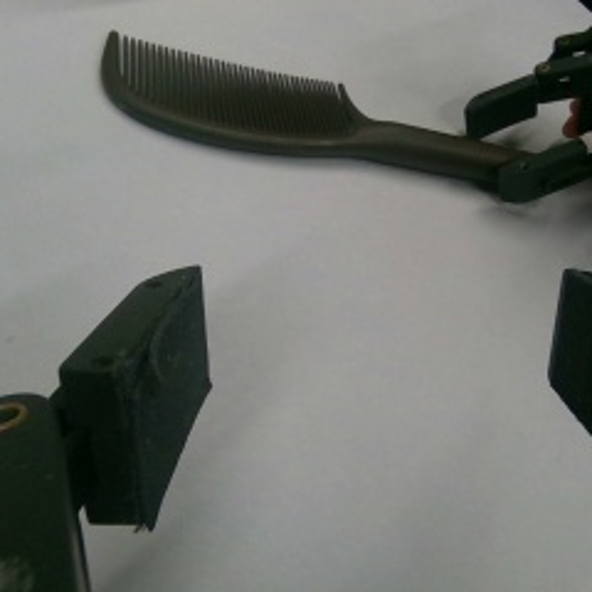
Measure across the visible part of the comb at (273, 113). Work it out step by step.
Real size ≈ 18.2 cm
Edge pixels: (101, 74), (500, 166)
Size in the image = √((500 - 101)² + (166 - 74)²) = 409 px
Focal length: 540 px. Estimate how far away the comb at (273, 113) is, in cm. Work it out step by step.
Depth = focal length · real size / size in the image = 540 · 18.2 / 409 = 24.0 cm
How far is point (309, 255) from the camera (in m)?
0.203
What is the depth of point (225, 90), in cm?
22.4
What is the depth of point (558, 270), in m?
0.271
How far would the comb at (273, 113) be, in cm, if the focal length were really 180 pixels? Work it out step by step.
Depth = focal length · real size / size in the image = 180 · 18.2 / 409 = 8.0 cm
